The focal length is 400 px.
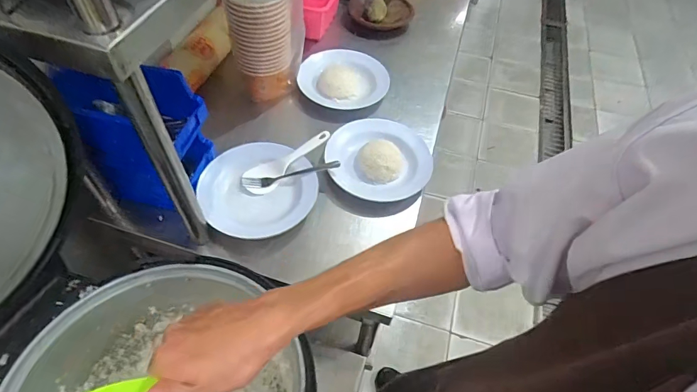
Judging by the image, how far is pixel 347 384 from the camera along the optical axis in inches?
52.13

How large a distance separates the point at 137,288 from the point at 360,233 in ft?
1.27

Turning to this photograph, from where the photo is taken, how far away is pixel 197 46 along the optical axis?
949mm

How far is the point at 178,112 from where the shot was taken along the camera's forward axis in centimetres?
70.4

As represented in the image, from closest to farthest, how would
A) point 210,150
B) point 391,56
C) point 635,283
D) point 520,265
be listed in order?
point 635,283, point 520,265, point 210,150, point 391,56

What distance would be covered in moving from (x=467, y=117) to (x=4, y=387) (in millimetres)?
2121

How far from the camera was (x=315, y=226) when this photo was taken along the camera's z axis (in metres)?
0.76

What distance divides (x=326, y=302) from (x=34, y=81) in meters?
0.38

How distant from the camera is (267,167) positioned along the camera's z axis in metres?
0.82

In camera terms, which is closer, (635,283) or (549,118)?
(635,283)

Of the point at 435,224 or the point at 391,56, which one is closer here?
the point at 435,224

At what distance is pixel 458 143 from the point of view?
6.784 ft

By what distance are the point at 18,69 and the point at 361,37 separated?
0.92 meters

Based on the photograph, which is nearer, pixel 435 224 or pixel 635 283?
pixel 635 283

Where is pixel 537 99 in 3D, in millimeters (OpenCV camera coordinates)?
(1110, -566, 2370)

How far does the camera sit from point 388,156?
84.1 centimetres

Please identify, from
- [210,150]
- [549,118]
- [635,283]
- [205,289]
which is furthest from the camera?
[549,118]

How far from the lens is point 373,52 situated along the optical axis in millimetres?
1091

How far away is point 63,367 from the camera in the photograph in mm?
548

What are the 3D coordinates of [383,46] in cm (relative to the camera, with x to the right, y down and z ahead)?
(9.7, -42.3, 113.0)

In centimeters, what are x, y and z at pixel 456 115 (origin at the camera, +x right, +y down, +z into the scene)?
(58.1, -43.4, 217.0)

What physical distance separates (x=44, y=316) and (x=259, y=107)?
1.975 ft

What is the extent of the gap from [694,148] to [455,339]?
1.44 meters
